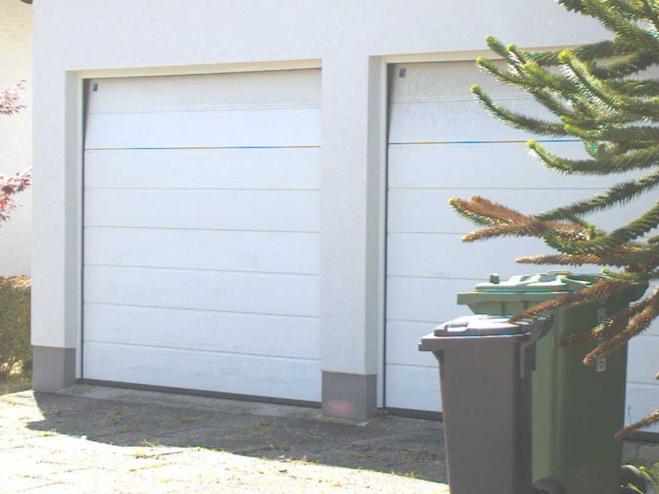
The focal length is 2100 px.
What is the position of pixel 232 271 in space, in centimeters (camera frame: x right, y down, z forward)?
(-63, 16, 1355)

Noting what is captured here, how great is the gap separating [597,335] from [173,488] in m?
2.52

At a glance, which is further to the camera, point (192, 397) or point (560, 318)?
point (192, 397)

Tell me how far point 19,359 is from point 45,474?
21.0 ft

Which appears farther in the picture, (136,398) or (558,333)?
(136,398)

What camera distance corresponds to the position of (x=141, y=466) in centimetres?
1116

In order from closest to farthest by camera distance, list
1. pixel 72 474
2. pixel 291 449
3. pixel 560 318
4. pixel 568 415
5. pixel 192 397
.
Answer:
pixel 560 318 < pixel 568 415 < pixel 72 474 < pixel 291 449 < pixel 192 397

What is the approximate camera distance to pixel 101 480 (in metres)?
10.7

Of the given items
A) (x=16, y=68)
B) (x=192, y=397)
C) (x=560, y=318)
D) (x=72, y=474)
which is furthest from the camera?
(x=16, y=68)

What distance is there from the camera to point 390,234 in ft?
41.2

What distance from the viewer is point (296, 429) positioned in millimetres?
12517

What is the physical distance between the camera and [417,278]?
41.0 ft

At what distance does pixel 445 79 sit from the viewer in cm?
1243

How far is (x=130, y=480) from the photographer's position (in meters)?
10.7

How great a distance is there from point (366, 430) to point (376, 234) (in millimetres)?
1160

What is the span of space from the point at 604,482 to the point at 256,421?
13.1 feet

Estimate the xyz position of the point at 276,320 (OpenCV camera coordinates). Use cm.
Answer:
(-34, 46, 1328)

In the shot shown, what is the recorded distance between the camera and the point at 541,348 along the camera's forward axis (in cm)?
864

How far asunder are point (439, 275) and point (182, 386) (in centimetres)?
231

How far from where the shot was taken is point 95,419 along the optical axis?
13.2 metres

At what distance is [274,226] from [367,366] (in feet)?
4.03

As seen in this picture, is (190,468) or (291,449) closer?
(190,468)

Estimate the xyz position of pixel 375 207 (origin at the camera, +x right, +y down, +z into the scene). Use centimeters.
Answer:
(28, -23, 1257)
